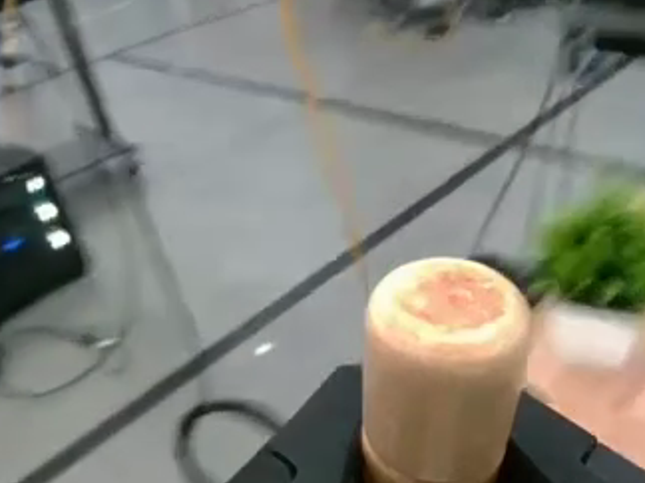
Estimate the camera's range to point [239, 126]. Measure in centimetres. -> About 346.1 cm.
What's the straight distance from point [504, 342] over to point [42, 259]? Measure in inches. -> About 98.4 in.
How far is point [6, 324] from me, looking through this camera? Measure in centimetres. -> About 225.7 cm.
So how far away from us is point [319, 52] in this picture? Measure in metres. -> About 4.317 m.
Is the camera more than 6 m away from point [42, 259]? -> No.
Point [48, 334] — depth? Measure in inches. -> About 84.9 in.
